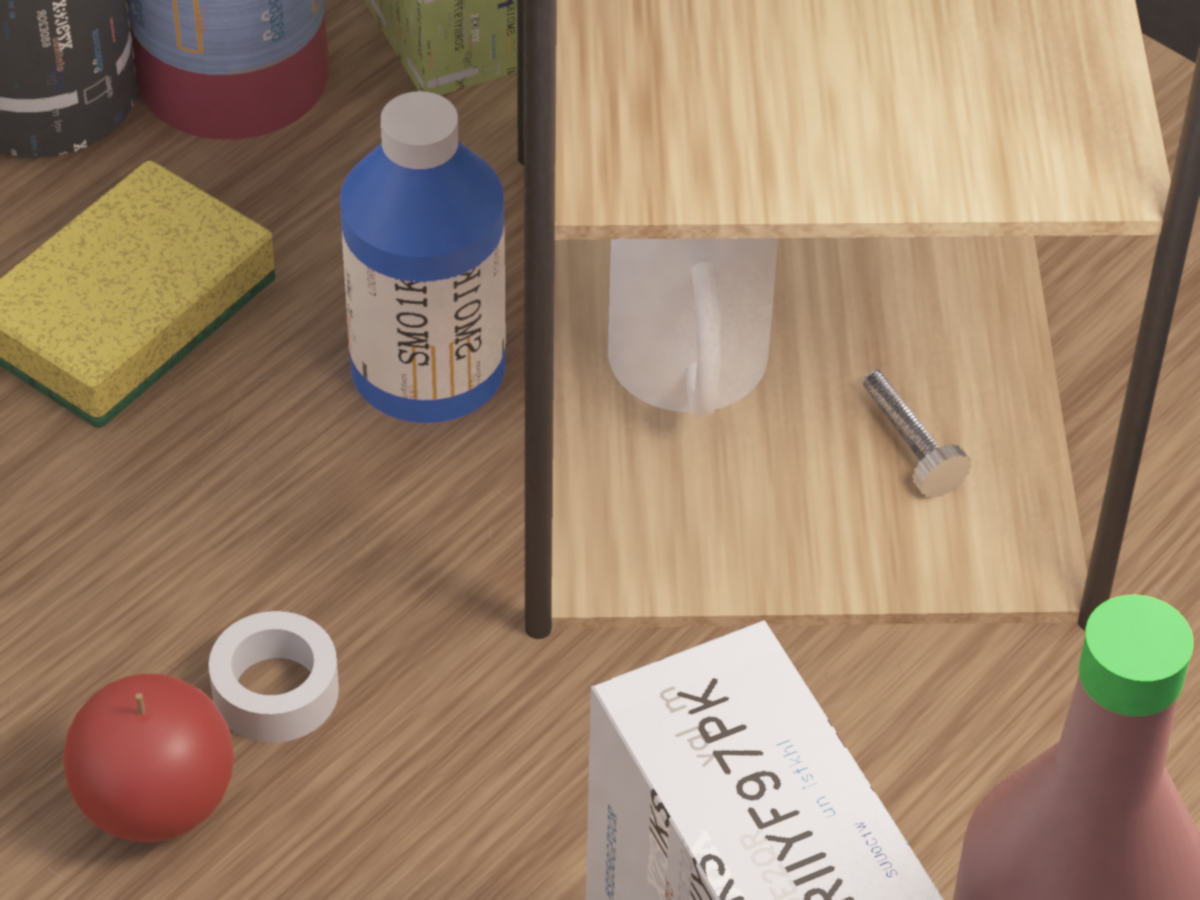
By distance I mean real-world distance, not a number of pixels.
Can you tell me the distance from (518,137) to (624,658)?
28.0 cm

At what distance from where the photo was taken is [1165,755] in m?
0.945

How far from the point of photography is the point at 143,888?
120.7 cm

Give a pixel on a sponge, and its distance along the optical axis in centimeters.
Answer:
(128, 292), 136.1 centimeters

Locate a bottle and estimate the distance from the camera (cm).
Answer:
[424, 267], 128.4 cm

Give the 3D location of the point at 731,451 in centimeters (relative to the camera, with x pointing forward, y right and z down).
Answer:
(134.0, 5.4, 0.1)

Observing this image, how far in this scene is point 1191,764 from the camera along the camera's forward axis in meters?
1.251

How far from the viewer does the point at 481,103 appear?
1481 millimetres

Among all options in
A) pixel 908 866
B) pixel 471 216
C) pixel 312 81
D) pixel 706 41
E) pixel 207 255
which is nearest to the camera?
pixel 908 866

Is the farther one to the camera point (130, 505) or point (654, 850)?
point (130, 505)

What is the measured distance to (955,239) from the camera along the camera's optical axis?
4.660 ft

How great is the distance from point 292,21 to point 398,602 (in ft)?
0.941

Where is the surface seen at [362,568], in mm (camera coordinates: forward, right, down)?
(1306, -95, 48)

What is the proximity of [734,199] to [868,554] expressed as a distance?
23.2 centimetres

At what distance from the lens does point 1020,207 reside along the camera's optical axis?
1.123m

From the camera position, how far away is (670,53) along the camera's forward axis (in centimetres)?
117.0

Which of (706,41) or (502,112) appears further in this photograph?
(502,112)

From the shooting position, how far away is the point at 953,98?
1.157m

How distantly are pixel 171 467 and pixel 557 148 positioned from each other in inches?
11.08
